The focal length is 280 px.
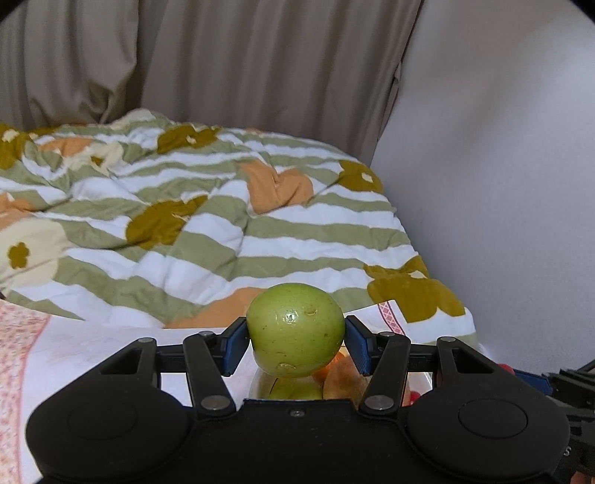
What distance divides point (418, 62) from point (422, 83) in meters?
0.11

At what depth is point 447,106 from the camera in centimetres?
75.2

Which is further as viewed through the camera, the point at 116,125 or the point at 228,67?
the point at 228,67

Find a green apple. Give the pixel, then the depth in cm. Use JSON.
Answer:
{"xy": [296, 330], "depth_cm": 12.5}

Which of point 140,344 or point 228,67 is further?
point 228,67

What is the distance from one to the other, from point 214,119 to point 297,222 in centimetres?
74.8

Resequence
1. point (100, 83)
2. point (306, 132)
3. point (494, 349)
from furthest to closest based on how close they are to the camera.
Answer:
point (306, 132) > point (100, 83) > point (494, 349)

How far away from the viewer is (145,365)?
0.08 m

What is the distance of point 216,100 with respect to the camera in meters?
1.04

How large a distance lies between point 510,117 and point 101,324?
1.00m

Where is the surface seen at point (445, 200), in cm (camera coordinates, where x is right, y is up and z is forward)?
(49.5, 20.0, 82.5)

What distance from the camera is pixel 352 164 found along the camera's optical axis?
1.02 metres

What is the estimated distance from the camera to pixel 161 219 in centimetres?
57.3

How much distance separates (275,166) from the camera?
88.5 centimetres

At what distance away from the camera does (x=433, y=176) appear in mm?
868

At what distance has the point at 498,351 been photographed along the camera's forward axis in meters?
0.61

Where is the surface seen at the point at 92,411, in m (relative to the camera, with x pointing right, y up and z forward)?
(-0.050, -0.037, 0.047)

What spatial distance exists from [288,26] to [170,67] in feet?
1.64
